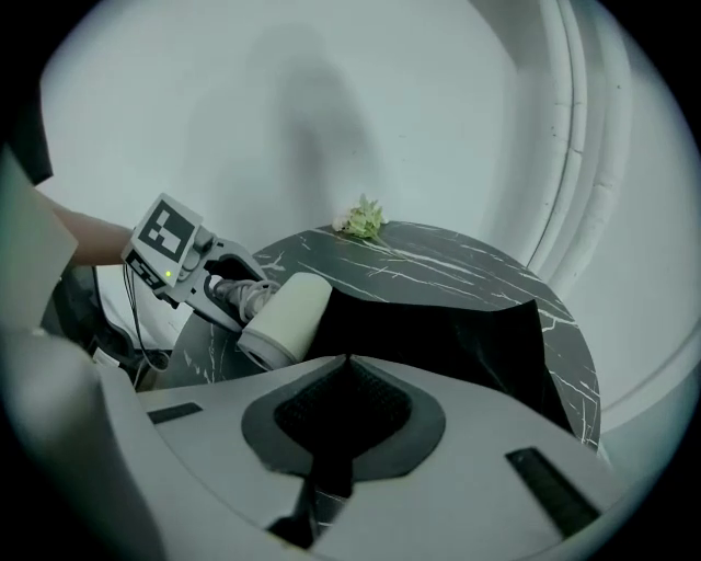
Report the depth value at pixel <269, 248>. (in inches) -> Around 17.2 inches.
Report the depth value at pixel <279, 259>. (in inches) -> Around 15.2 inches.
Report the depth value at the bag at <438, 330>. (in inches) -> Around 7.9 inches.
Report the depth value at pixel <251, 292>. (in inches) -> Around 8.4 inches.
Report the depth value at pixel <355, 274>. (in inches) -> Around 12.7 inches.
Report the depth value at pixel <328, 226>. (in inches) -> Around 21.4 inches.
